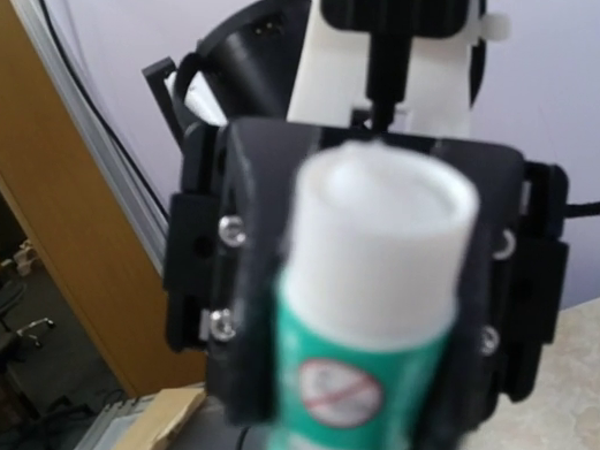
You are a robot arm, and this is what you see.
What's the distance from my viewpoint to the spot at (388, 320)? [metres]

Roughly 0.055 m.

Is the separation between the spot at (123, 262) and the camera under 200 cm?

Yes.

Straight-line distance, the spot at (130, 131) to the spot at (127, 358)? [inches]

Roughly 42.4 in.

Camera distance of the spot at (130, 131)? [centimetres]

Roughly 71.5 cm.

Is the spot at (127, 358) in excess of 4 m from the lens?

No.

